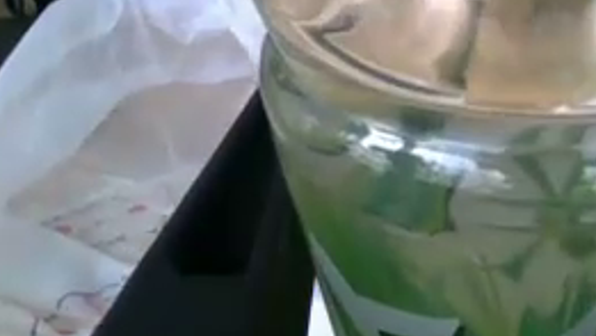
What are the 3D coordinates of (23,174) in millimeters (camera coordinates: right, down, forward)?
(-174, 2, 549)

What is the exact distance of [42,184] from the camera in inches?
22.14

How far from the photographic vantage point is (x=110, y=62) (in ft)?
1.983

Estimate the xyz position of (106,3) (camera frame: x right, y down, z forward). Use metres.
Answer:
(-0.136, -0.122, 0.585)

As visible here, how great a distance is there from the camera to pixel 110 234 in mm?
515

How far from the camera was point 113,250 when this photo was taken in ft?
1.632

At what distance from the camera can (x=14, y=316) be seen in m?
0.447

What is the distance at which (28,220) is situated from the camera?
54.1 cm

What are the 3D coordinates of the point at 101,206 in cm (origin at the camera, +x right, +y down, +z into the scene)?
(-12.5, 2.3, 54.9)

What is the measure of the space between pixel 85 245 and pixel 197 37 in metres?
0.175

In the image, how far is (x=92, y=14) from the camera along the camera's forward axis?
1.918 feet

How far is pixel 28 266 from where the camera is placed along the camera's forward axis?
0.492 m

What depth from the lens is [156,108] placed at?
2.042ft
